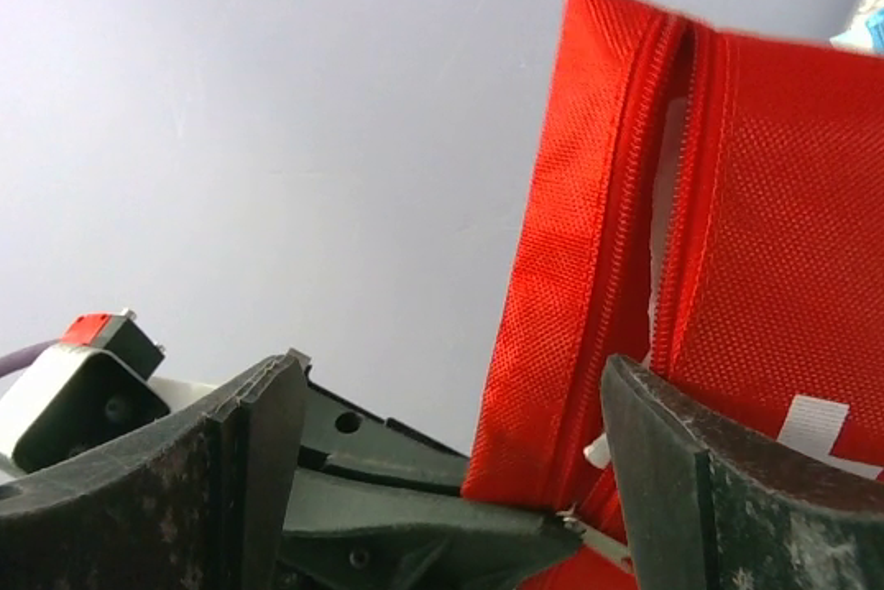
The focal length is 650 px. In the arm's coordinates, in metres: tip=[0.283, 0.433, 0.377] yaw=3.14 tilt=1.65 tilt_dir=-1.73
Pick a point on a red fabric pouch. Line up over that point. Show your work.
Red fabric pouch: pixel (825, 293)
Spot straight below the gripper: (498, 389)
Gap right in the picture ≈ 0.058 m
Gap up in the picture ≈ -0.006 m (as if seen from straight overhead; perspective puts the point's pixel above the landing spot)
Picture right, in the arm's axes = (cos(yaw), sin(yaw)) = (cos(3.14), sin(3.14)) = (-1.000, 0.002)
Picture up, in the arm's axes = (-sin(yaw), cos(yaw)) = (-0.002, -1.000)
Move = gap right * picture right + gap up * picture up = 0.058 * (-1.000, 0.002) + (-0.006) * (-0.002, -1.000) = (-0.058, 0.006) m
Target = tip + move = (0.283, 0.433) + (-0.058, 0.006) = (0.225, 0.439) m
Distance to move = sqrt((-0.058)^2 + 0.006^2) = 0.058 m
Already lined up (within 0.02 m)? 0.058 >= 0.02, so no
